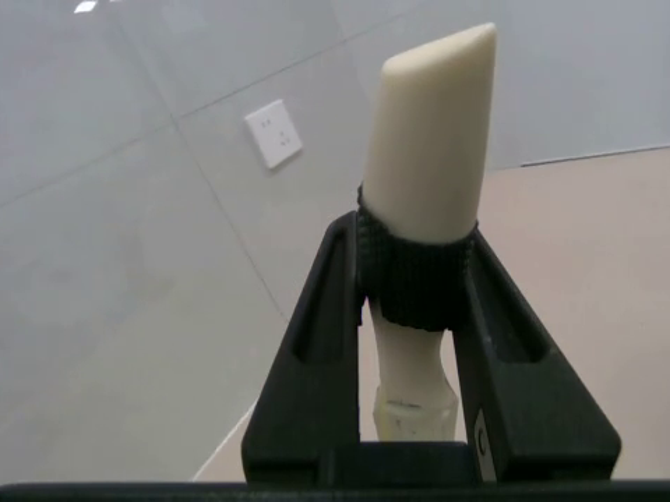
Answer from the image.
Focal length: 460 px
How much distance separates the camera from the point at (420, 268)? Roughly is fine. 9 cm, roughly.
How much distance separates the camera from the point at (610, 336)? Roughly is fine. 53 cm, roughly.
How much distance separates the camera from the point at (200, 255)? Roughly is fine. 68 cm, roughly.
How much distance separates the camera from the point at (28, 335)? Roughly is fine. 50 cm, roughly.
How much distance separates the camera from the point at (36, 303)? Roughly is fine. 51 cm, roughly.
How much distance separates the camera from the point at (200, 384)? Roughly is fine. 65 cm, roughly.
